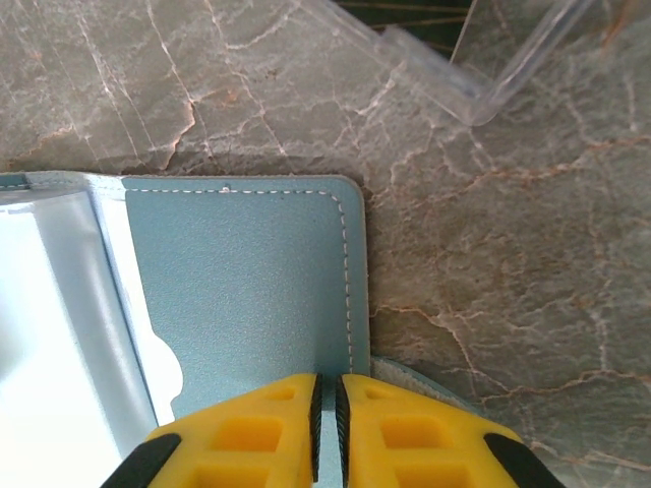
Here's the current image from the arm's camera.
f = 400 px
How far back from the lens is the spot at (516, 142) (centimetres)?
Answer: 6.4 cm.
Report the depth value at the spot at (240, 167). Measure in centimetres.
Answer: 8.7 cm.
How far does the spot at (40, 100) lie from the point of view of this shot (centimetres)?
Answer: 10.6 cm.
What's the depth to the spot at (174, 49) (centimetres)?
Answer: 8.3 cm.
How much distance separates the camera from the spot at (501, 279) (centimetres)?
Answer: 7.2 cm.
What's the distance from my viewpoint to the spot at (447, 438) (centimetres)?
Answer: 6.6 cm.
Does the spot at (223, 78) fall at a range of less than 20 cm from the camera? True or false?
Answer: True.
